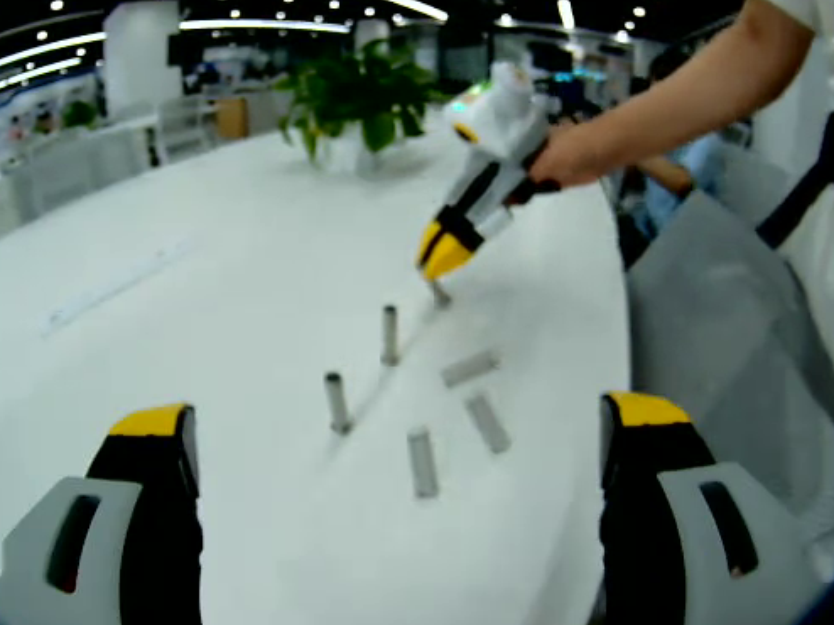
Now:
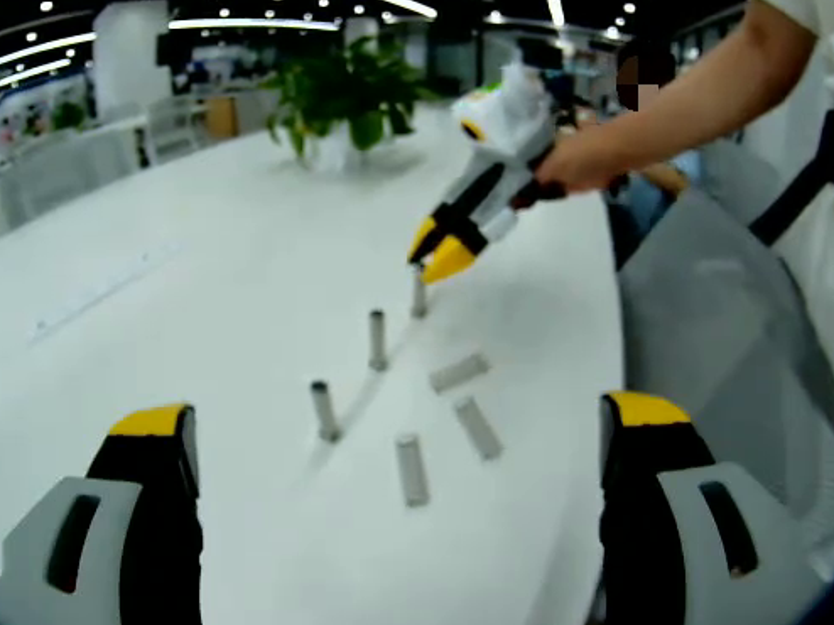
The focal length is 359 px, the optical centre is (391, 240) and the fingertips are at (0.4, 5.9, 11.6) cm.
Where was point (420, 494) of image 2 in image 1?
[429, 487]
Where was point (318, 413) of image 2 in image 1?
[331, 405]
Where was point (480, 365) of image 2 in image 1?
[490, 361]
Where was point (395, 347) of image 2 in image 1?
[407, 342]
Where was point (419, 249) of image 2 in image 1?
[427, 250]
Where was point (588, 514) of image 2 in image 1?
[589, 513]
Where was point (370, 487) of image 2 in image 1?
[381, 479]
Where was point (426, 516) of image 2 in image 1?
[435, 509]
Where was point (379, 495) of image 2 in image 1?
[388, 488]
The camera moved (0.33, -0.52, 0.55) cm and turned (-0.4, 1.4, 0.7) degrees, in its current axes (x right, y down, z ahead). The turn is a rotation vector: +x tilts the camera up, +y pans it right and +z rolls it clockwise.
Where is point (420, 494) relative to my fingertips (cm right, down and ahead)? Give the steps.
In image 1: (429, 487)
Lens distortion: too large to triangulate
Depth ≈ 18.7 cm
Right of the camera ≈ 1.8 cm
Down from the camera ≈ 16.2 cm
Offset = (right, down, depth) - fingertips = (1.8, 16.2, 18.7) - (0.4, 5.9, 11.6) = (1.4, 10.3, 7.1) cm
Would closing now pinch that exact spot? no
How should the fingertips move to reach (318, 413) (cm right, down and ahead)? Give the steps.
In image 1: (331, 405)
Lens distortion: too large to triangulate
Depth ≈ 21.1 cm
Right of the camera ≈ -4.8 cm
Down from the camera ≈ 11.2 cm
Offset = (right, down, depth) - fingertips = (-4.8, 11.2, 21.1) - (0.4, 5.9, 11.6) = (-5.2, 5.3, 9.5) cm
Would closing now pinch that exact spot? no
